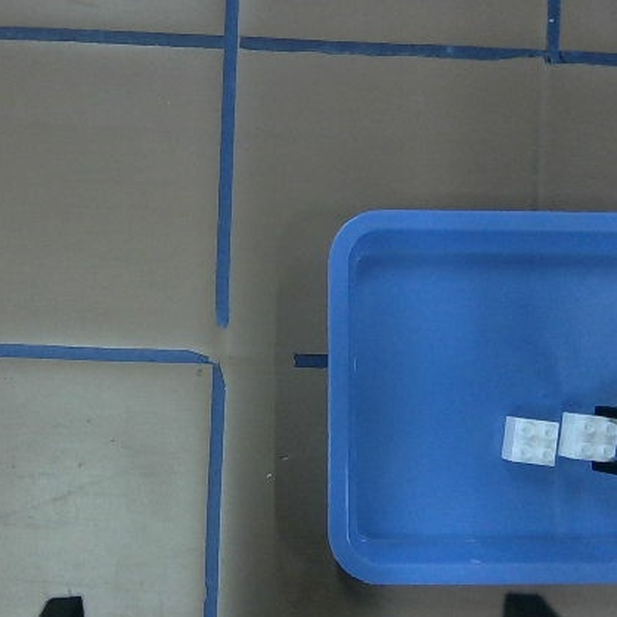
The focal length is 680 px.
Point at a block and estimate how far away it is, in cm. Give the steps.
Position in the image: (530, 439)
Endpoints: (503, 438), (555, 444)
Apparent span = sqrt((555 - 503)^2 + (444 - 438)^2) = 52 px
Physical span: about 3.6 cm
Depth = focal length * physical span / apparent span = 680 * 3.6 / 52 = 47.1 cm
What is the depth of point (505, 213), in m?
0.49
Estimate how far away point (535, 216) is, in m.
0.49
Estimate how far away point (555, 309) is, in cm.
51.8
